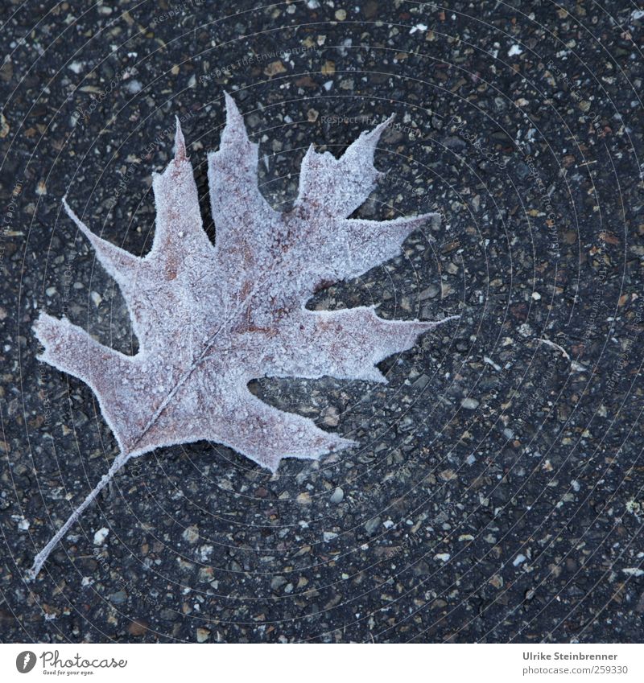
depth at the leaf stem - 8.7 inches.
line length pixel <40, 84> to the leaf stem located at <76, 514> - 5.1 inches.
camera depth of pixel <486, 106> - 8.6 inches.
lens-to-pixel <492, 101> distance - 8.6 inches.
